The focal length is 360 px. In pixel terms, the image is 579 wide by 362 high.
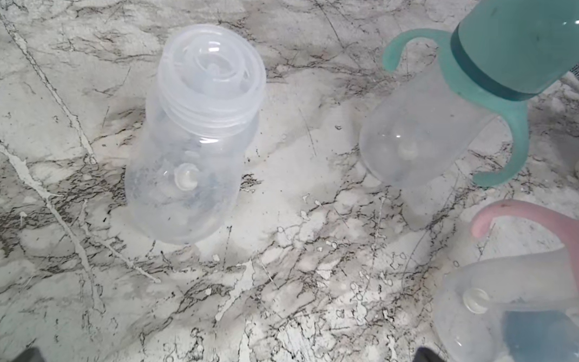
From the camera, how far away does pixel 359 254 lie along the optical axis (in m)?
0.310

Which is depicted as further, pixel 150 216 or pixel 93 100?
pixel 93 100

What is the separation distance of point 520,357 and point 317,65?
27.5 cm

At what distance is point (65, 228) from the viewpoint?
21.9 centimetres

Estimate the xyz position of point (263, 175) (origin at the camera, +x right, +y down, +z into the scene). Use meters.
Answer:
(-0.024, -0.004, 0.303)

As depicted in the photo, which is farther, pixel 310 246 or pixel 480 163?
pixel 480 163

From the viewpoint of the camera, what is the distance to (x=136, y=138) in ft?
0.876

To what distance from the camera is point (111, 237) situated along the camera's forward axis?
0.756 ft

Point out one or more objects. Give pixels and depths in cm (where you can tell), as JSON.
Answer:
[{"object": "bare clear bottle", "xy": [195, 133]}, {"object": "assembled mint bottle", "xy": [476, 93], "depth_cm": 26.6}]

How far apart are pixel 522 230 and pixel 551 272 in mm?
174

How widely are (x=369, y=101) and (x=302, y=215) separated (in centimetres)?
15.7

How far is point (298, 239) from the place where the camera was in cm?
29.1

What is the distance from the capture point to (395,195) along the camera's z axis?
13.90 inches

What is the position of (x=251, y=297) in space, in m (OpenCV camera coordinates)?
(-0.029, 0.075, 0.256)

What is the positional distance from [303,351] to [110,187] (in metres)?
0.170

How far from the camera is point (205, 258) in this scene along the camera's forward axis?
0.253m

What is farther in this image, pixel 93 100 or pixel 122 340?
pixel 93 100

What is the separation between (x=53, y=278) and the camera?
0.205 metres
